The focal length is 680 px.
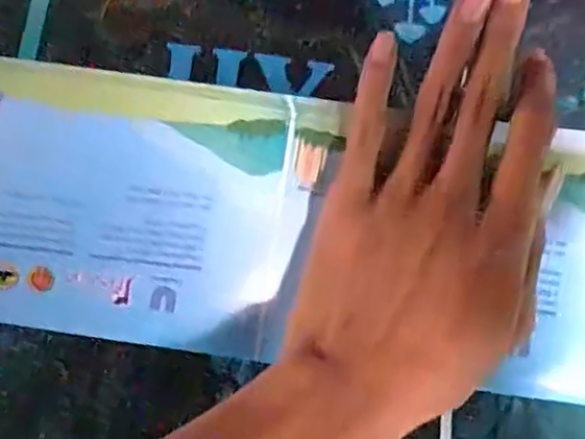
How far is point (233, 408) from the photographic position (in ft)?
0.844

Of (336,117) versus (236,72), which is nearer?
(336,117)

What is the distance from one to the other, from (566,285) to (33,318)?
22.6 centimetres

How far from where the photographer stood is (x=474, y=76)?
0.917 feet

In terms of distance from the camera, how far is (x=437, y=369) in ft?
0.883

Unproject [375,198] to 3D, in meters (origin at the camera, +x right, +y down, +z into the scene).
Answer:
(0.033, -0.008, 0.278)

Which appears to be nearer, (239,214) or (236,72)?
(239,214)

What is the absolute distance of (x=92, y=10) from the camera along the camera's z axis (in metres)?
0.335

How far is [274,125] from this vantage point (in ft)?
0.922

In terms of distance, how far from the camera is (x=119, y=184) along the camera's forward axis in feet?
0.888

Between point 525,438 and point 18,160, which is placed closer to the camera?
point 18,160

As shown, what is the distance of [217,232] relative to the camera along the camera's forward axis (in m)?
0.281

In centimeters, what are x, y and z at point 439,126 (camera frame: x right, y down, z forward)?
(5.8, -3.7, 28.1)

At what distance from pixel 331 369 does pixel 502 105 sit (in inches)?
4.88

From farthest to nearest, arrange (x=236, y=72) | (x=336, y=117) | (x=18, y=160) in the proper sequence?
(x=236, y=72) > (x=336, y=117) > (x=18, y=160)

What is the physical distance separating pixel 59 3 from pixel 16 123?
0.353 feet

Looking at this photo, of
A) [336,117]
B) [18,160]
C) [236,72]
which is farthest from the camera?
[236,72]

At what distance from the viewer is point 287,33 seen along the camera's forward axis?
347 millimetres

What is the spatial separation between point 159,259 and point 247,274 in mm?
38

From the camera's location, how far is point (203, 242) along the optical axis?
28.1cm

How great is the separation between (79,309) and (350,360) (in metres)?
0.112

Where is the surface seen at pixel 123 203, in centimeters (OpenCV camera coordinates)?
(-6.9, -0.6, 27.2)

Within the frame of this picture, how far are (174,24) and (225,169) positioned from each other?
0.343ft
